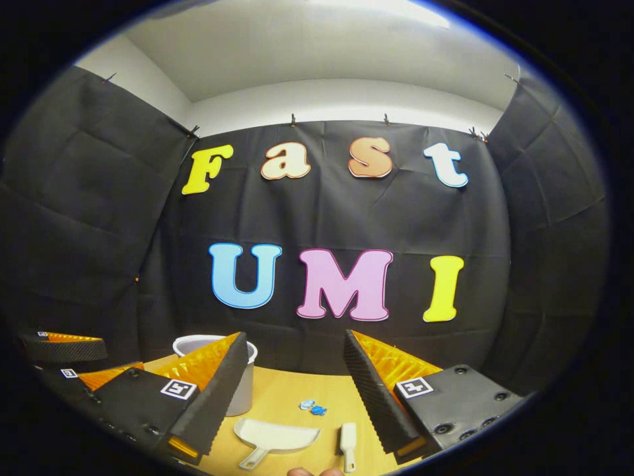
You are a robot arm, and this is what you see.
What's the camera depth reading for the table at (292, 393)?
54.1 centimetres.
What's the camera depth reading for the surface at (247, 131)?
104.5 centimetres.
What's the camera depth reading for the surface at (318, 182)?
90.6 centimetres.
